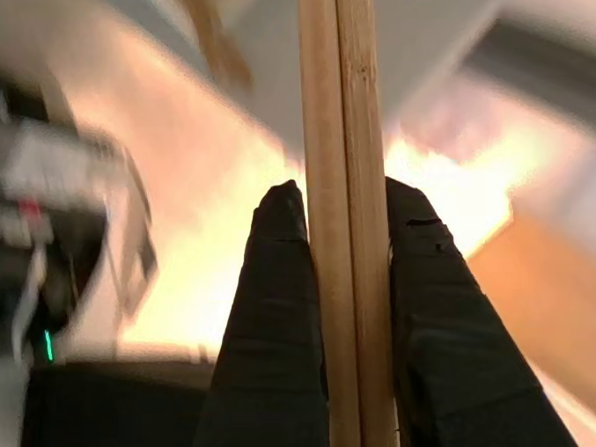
**Compute the depth of pixel (x=186, y=10) in camera coordinates. Use cm. Tell me briefly.**
Roughly 48.7 centimeters.

**How much more remote from the camera is pixel (x=80, y=128) than pixel (x=197, y=25) (cm)? Answer in a sentence.**
I'd say 52.5 centimeters.

**Camera-to-pixel (x=283, y=71) range (cm)? Tell me briefly.**
About 47.7 centimeters.

**Where along the depth axis is pixel (x=432, y=139), counting from the camera (cm)? Tell me briefly.**
About 124.8 centimeters from the camera.

**Pixel (x=404, y=67) or pixel (x=87, y=414), which one's closer? Tell me briefly.**
Pixel (x=404, y=67).

**Between pixel (x=186, y=10) and pixel (x=432, y=139), what's the distance (cm)? Answer in a sentence.**
I'd say 85.3 centimeters.

**What's the distance between pixel (x=80, y=128) and pixel (x=197, y=25) (cm)? Answer in a sentence.**
They're about 60.6 centimeters apart.

